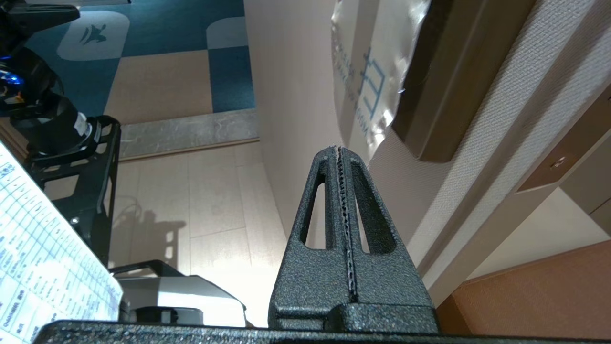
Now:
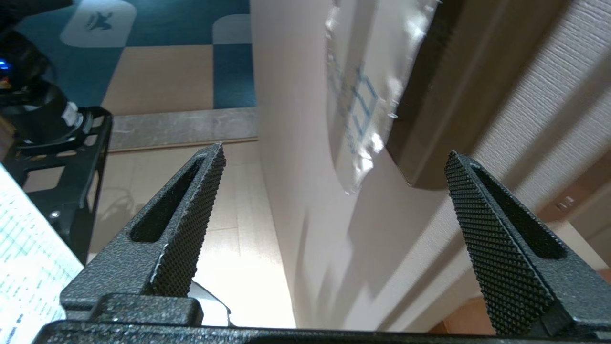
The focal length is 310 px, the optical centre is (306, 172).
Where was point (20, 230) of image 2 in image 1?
[47, 234]
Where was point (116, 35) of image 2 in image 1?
[112, 46]
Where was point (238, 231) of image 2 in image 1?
[247, 231]
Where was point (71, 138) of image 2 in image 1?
[83, 147]
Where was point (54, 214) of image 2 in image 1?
[74, 220]
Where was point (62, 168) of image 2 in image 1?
[76, 177]
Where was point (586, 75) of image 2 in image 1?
[565, 44]
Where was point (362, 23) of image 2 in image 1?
[368, 14]
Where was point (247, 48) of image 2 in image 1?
[243, 50]
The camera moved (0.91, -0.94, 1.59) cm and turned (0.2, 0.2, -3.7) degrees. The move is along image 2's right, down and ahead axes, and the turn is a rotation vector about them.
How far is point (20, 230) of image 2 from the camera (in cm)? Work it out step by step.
Same point in image 1: (47, 234)
Lens distortion: small
Corrected for the turn = (47, 234) rotated by (-0.2, -0.2, 3.7) degrees = (41, 218)
Disparity in x = 41 - 20 = 21 px
Pixels from centre = 41 - 306 = -265 px
Depth = (focal length * move right - pixels from centre * move ahead) / disparity = (310 * 0.91 - (-265) * 1.59) / 21 = (282.1 - (-421.35)) / 21 = 703.45 / 21 = 33.5 cm
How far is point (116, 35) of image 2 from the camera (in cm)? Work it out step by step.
Same point in image 1: (112, 46)
Lens distortion: small
Corrected for the turn = (112, 46) rotated by (-0.2, -0.2, 3.7) degrees = (119, 35)
Disparity in x = 119 - 116 = 3 px, too small to triangulate
Depth by eye ~ 212.4 cm
